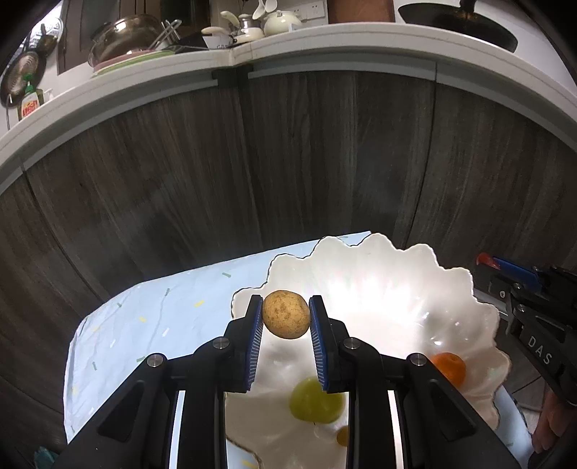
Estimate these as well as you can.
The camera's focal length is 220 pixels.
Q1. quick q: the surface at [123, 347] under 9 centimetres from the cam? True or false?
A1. False.

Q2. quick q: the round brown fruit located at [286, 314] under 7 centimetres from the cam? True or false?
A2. False.

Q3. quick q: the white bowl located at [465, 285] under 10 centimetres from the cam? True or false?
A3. False.

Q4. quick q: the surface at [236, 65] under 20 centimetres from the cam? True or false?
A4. False.

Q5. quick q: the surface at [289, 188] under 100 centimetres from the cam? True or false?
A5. True.

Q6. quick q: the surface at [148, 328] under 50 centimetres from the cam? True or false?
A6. True.

